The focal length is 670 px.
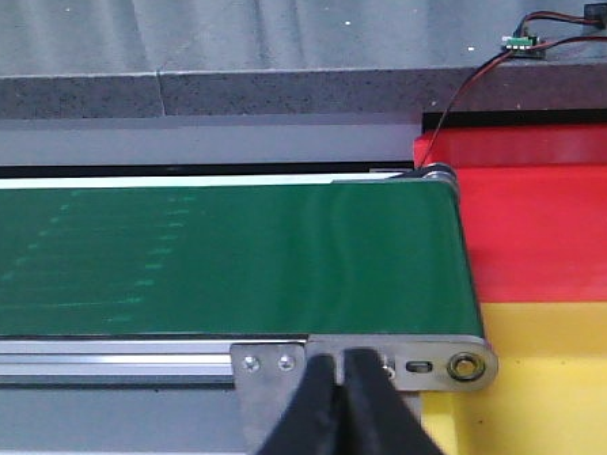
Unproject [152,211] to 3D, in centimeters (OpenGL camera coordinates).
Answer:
(-9.0, 1.0, -40.6)

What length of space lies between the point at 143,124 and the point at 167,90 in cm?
5.1

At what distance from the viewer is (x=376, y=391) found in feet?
0.314

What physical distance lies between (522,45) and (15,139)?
45.6 cm

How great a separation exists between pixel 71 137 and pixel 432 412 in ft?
1.484

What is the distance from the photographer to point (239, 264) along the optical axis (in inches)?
13.61

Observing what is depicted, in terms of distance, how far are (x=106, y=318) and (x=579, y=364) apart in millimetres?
245

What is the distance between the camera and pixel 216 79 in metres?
0.562

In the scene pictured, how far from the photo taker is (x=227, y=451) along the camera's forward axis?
330 mm

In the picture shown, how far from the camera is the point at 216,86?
0.564 meters

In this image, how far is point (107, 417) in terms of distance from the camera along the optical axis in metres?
0.355

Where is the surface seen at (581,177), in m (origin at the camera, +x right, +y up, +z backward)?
(0.231, 0.042, -0.547)

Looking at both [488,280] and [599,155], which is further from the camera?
[599,155]

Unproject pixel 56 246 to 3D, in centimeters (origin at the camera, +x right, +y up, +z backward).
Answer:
(-13.5, -1.0, -37.7)

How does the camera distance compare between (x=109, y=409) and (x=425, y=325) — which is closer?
(x=425, y=325)

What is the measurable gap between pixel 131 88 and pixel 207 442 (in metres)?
0.342

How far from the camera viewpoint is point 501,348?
0.369 meters

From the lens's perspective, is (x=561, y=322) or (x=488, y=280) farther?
(x=488, y=280)

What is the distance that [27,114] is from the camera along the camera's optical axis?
601 mm

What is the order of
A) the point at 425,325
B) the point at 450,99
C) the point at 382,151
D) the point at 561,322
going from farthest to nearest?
the point at 382,151
the point at 450,99
the point at 561,322
the point at 425,325

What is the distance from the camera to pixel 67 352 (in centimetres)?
30.7

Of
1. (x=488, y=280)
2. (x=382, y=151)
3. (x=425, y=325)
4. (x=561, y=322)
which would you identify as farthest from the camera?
(x=382, y=151)

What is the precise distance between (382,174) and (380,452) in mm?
514
